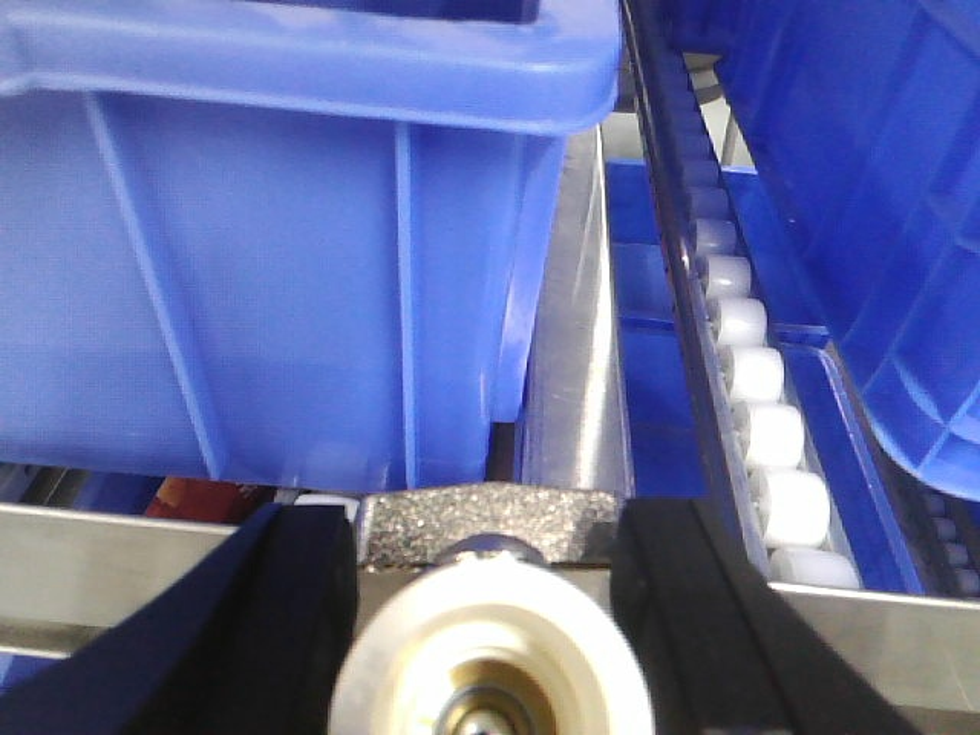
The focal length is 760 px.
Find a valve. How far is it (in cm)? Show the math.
Pixel: (487, 651)
Opposite edges: (360, 634), (620, 634)
Size in pixels = 620 - 360 = 260 px
Actual size ≈ 3.1 cm
Depth = focal length * actual size / size in pixels = 760 * 3.1 / 260 = 9.1 cm
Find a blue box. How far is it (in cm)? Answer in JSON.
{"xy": [293, 261], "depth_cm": 20.5}
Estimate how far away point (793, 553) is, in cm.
28.1
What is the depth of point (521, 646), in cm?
9.1
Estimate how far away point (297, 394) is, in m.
0.244
